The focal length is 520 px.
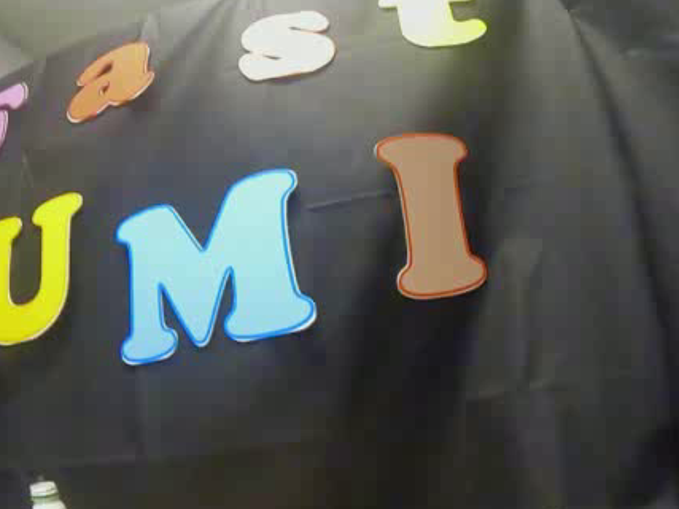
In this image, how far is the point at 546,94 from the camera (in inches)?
33.64

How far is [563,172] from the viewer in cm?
80.3

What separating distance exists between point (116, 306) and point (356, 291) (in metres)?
0.432

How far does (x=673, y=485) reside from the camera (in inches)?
23.80

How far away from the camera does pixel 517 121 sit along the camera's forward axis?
2.810 feet

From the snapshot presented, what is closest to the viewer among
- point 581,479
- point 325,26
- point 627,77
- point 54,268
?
point 581,479

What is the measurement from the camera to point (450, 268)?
2.630 feet

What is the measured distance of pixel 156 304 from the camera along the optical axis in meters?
0.853

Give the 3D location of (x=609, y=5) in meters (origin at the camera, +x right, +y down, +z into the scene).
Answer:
(0.502, -0.622, 0.838)

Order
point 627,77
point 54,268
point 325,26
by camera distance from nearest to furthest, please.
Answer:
point 627,77
point 54,268
point 325,26

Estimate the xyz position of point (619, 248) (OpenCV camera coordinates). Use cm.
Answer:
(43.0, -3.0, 73.4)

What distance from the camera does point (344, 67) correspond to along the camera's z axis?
962 mm

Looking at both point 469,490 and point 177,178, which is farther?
point 177,178

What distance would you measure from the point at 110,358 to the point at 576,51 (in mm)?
1074

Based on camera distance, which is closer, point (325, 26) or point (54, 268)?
point (54, 268)

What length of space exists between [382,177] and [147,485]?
0.711 meters

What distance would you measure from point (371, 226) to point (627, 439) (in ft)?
1.817

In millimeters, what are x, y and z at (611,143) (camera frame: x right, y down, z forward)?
(452, -244, 800)

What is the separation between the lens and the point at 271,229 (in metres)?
0.855

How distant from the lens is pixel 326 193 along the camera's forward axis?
2.849 feet

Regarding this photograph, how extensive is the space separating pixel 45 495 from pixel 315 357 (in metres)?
0.461

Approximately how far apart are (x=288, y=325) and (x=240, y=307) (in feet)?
0.284

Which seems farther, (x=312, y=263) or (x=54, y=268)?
(x=54, y=268)
